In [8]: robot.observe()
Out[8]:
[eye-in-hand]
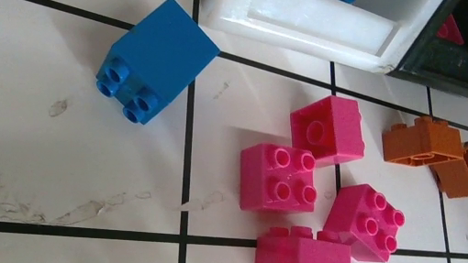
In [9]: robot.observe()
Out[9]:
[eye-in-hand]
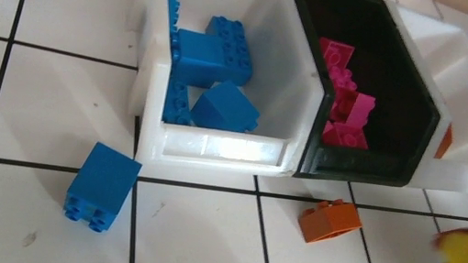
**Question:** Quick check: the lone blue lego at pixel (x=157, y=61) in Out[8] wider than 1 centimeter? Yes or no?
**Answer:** Yes

